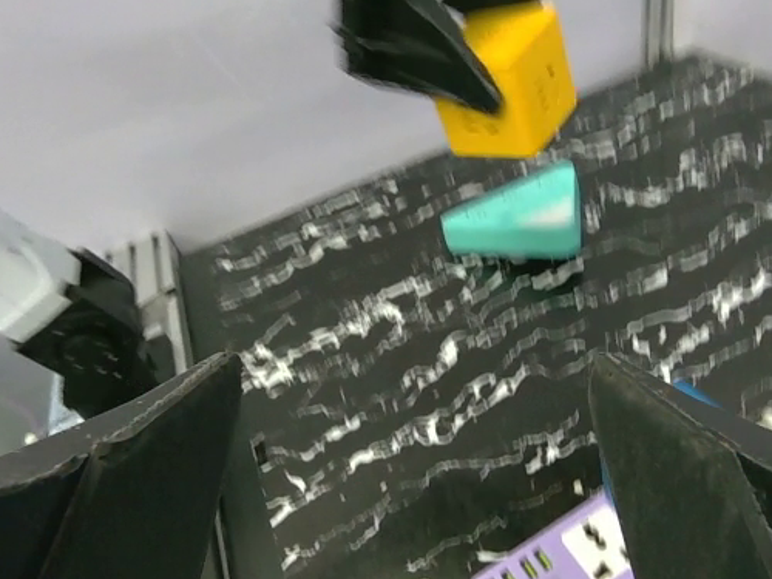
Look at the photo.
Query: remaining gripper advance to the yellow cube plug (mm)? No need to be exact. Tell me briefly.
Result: 222 mm.
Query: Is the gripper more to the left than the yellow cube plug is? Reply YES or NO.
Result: YES.
